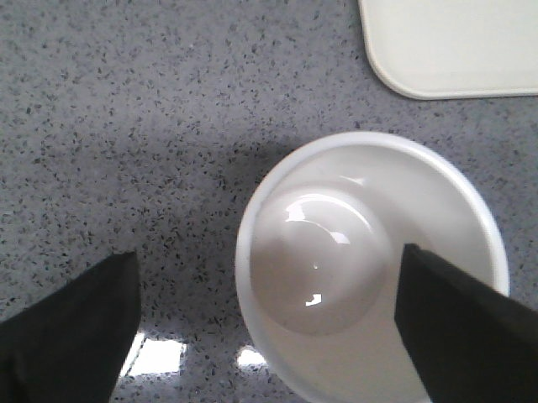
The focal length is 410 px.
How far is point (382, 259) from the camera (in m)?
0.226
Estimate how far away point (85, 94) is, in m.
0.223
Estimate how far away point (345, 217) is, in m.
0.223
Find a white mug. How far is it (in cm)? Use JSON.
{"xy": [371, 259], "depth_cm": 22.5}
